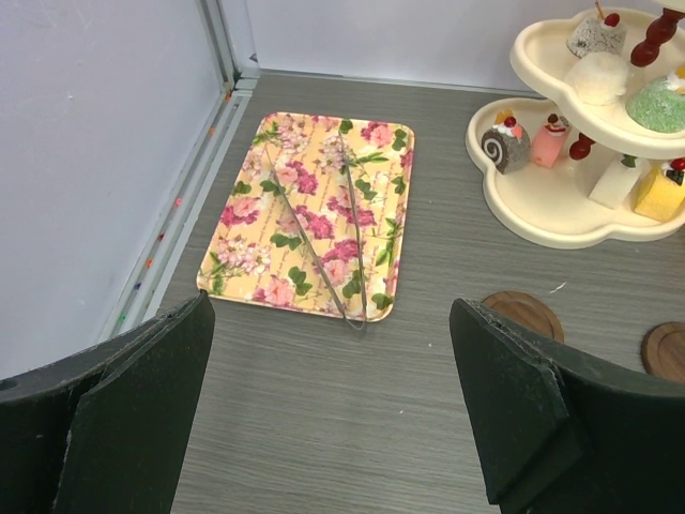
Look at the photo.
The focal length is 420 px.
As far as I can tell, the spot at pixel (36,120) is 367 millimeters from the camera.
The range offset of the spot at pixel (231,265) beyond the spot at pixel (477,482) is 116 millimeters.
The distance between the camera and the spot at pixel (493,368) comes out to 112 millimeters.
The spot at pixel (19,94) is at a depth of 348 millimeters.
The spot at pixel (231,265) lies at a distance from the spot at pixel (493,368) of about 397 millimeters.
